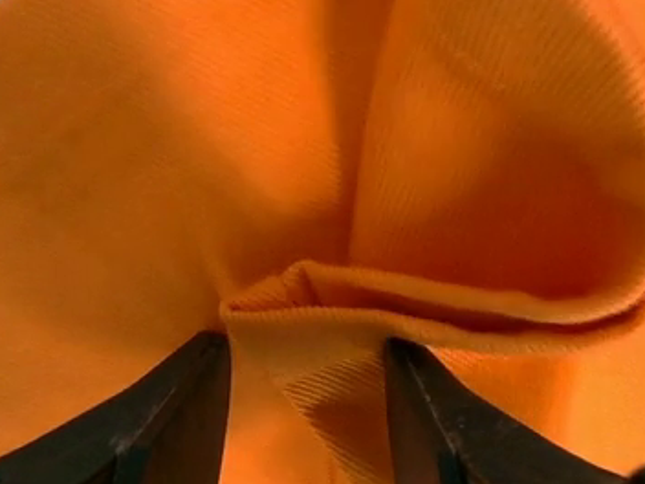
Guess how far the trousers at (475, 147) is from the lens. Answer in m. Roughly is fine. 0.13 meters
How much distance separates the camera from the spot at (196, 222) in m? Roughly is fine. 0.14 meters
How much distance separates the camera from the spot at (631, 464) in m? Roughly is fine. 0.16 meters
